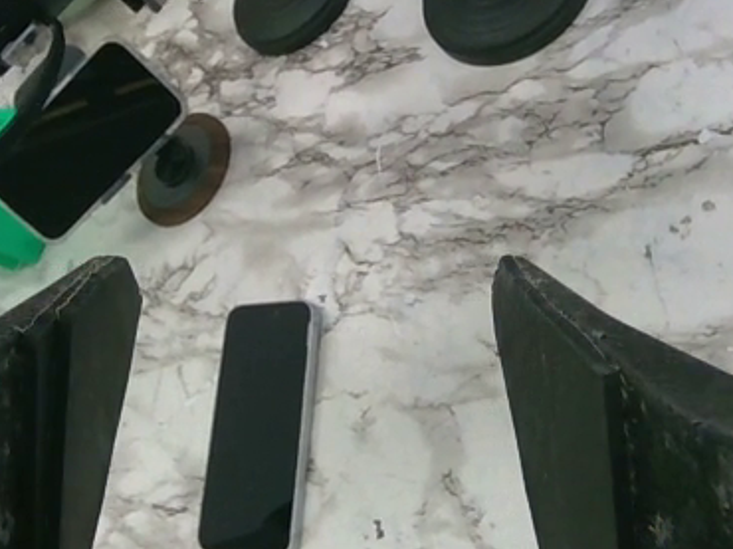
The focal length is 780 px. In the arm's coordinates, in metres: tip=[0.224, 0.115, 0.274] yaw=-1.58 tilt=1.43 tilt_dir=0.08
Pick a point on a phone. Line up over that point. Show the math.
Phone: at (262, 425)
Going straight down, the gripper lands at: (663, 471)
Offset right in the picture ≈ -0.216 m
Offset up in the picture ≈ 0.049 m
Picture right, in the arm's axes = (cos(yaw), sin(yaw)) = (cos(-1.58), sin(-1.58)) = (-0.009, -1.000)
Picture up, in the arm's axes = (-sin(yaw), cos(yaw)) = (1.000, -0.009)
Move = offset right * picture right + offset up * picture up = -0.216 * (-0.009, -1.000) + 0.049 * (1.000, -0.009) = (0.051, 0.216) m
Target = tip + move = (0.224, 0.115) + (0.051, 0.216) = (0.275, 0.331) m
Distance to move = sqrt(0.051^2 + 0.216^2) = 0.222 m
Lined up already (within 0.02 m)? 0.222 >= 0.02, so no
